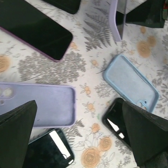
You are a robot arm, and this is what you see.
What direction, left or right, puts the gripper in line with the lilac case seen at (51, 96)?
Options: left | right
left
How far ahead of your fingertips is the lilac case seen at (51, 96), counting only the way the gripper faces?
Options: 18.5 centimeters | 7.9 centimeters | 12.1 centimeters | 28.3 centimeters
7.9 centimeters
